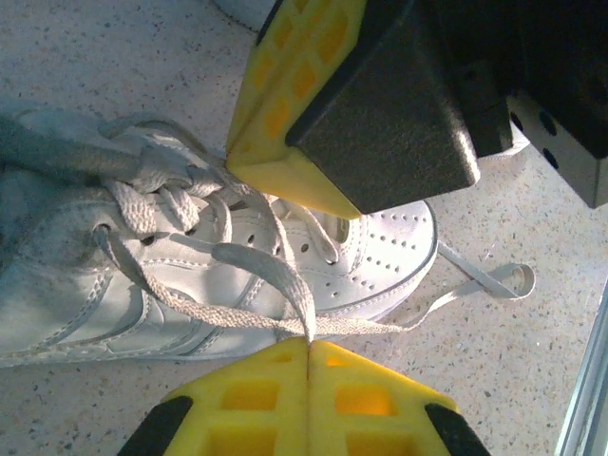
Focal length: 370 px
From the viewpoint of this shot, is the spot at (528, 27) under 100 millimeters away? Yep.
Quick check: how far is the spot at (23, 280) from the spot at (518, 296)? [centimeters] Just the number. 28.9
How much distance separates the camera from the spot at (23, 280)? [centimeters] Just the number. 8.9
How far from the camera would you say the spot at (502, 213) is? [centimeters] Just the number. 29.5
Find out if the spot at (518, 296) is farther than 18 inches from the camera Nope.
